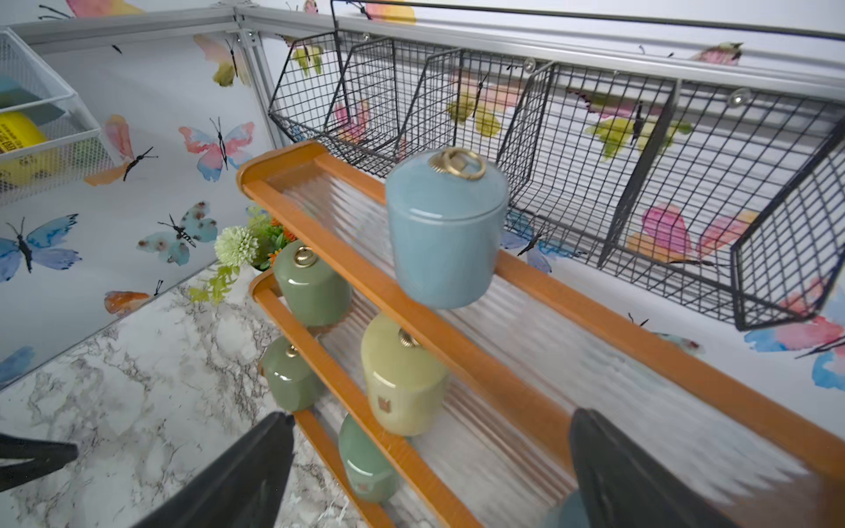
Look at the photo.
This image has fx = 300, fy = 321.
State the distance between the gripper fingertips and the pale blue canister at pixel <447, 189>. approx. 11.0 centimeters
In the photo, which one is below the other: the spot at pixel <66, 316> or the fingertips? the fingertips
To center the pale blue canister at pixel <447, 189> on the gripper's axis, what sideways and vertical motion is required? right by 0.7 centimeters; up by 4.9 centimeters
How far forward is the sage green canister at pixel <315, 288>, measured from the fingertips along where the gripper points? approx. 20.3 centimeters
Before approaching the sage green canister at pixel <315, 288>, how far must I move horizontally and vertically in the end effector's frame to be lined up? left by 12.1 centimeters; down by 7.4 centimeters
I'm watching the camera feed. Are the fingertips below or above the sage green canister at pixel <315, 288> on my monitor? below
